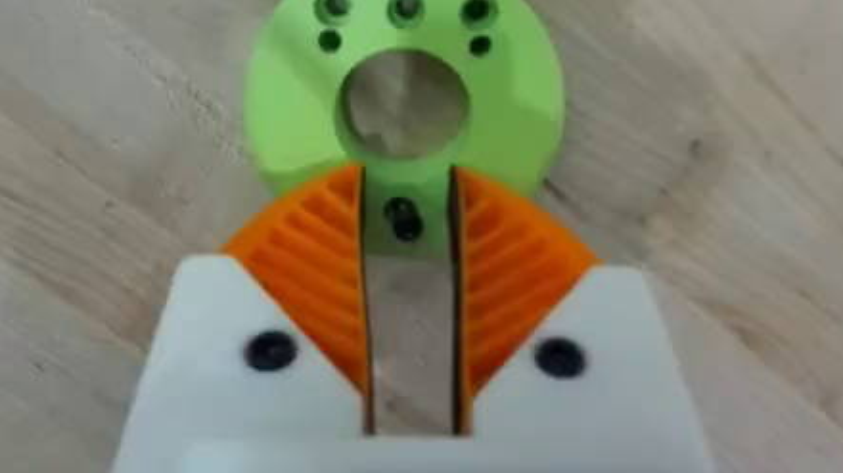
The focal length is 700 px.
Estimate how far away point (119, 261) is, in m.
0.230
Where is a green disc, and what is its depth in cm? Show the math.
Position in the image: (343, 20)
Opposite edges: (275, 10), (538, 182)
Span in pixels = sqrt((538 - 275)^2 + (182 - 10)^2) = 314 px
True span: about 9.1 cm
Distance from the camera = focal length * true span / span in pixels = 700 * 9.1 / 314 = 20.3 cm
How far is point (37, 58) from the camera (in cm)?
20.9
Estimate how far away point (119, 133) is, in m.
0.216
